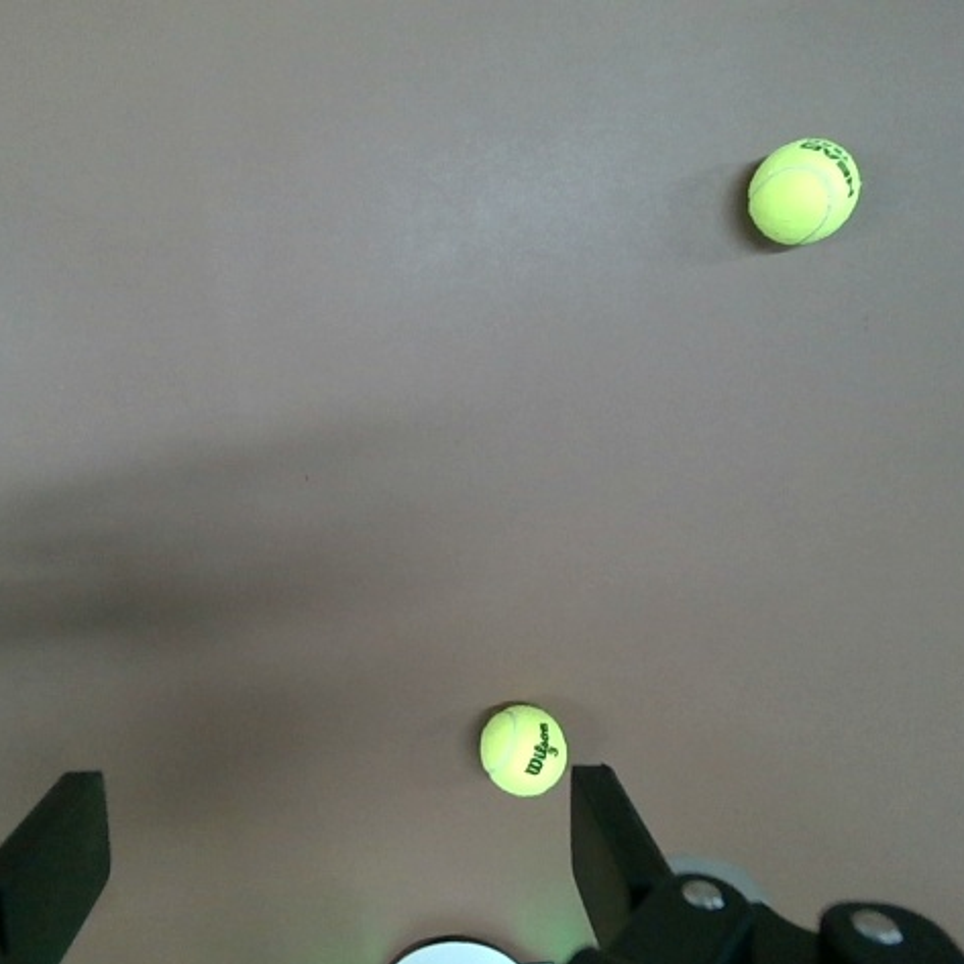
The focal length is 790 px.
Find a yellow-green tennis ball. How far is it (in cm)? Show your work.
Pixel: (806, 184)
Endpoints: (781, 147), (825, 235)
Apparent size = √((825 - 781)² + (235 - 147)²) = 98 px
Real size ≈ 6.5 cm
Distance = focal length × real size / apparent size = 790 × 6.5 / 98 = 52.4 cm
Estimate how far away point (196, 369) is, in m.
0.598
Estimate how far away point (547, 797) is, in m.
0.679
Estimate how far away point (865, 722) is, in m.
0.658
